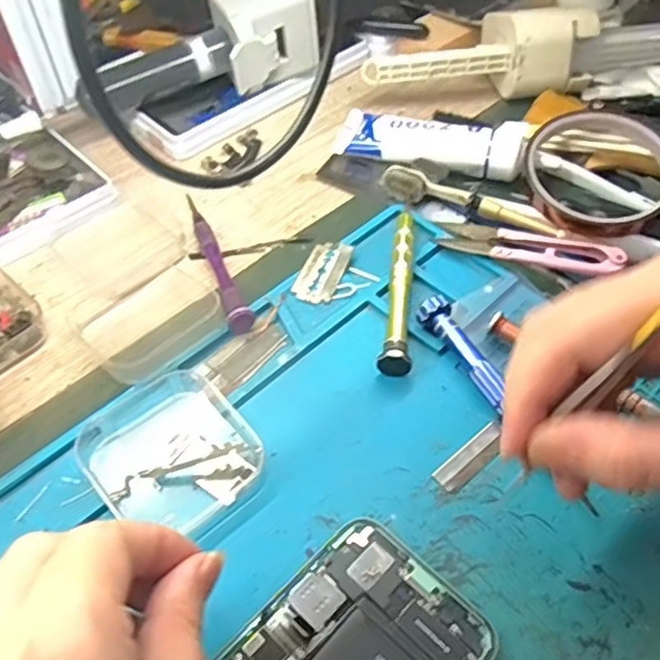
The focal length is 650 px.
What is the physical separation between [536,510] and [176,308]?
0.667 feet

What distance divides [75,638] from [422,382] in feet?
0.656

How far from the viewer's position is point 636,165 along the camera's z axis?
1.296ft

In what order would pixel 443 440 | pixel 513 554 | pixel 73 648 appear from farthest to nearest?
pixel 443 440 → pixel 513 554 → pixel 73 648

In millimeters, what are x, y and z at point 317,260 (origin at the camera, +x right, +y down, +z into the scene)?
(-7, -37, 353)

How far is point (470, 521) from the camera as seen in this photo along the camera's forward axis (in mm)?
266

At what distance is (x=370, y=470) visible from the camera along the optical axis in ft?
0.920

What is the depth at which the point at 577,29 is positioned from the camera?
42.8 centimetres

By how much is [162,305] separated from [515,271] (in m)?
0.189

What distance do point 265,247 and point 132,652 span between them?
0.823ft

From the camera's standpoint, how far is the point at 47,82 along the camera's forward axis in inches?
16.67

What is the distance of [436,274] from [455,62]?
0.563 feet

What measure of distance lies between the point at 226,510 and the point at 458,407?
0.114 metres

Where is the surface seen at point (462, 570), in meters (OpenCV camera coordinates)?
(0.053, 0.096, 0.252)

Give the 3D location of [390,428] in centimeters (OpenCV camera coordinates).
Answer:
(2.8, 4.5, 29.3)

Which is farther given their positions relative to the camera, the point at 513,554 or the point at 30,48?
the point at 30,48

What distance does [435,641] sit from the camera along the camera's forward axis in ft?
0.760

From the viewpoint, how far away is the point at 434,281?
1.132 ft

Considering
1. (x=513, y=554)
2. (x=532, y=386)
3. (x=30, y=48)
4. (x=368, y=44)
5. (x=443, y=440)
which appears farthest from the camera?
(x=368, y=44)

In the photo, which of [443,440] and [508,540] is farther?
[443,440]

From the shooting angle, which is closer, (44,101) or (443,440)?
(443,440)

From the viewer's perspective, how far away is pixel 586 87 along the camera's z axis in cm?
46.1

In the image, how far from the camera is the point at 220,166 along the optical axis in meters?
0.416
